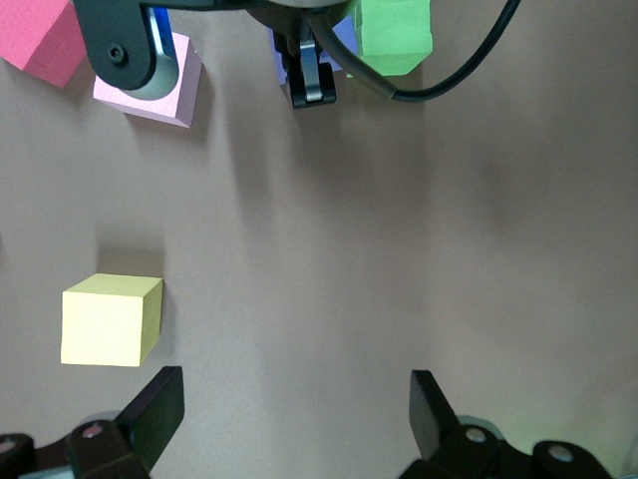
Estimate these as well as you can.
the green block located at (394, 34) left-right relation to gripper	Right.
distance, fingertips to the yellow block located at (111, 319)	21.2 cm.
remaining stroke from the gripper tips to the green block located at (394, 34)	16.5 cm.
